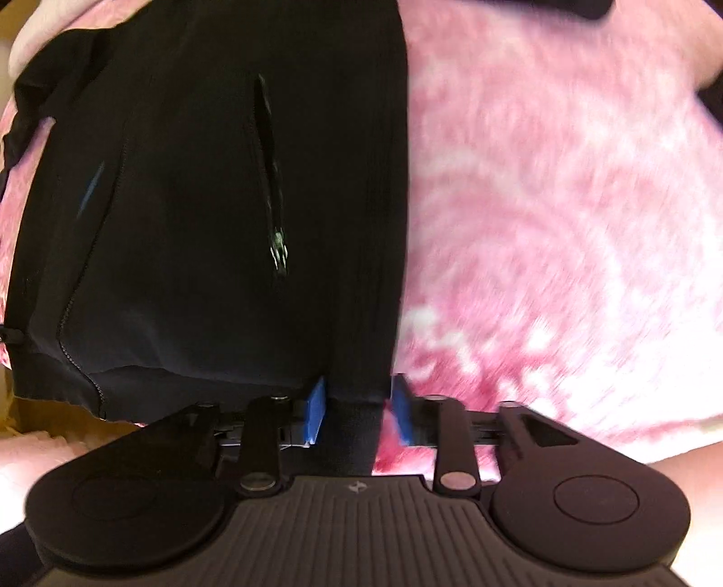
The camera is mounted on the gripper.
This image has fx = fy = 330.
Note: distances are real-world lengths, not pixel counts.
How far is the spot at pixel <440, 567> from the spot at pixel <489, 275>? A rough figure will do. -> It comes to 157 mm.
What distance is the spot at pixel <501, 221> from the camera at? A rough figure will do. -> It's 171 mm away.
What's the z-distance of the spot at pixel <471, 256> from the camera? A rough figure will do. -> Somewhere near 174 mm.
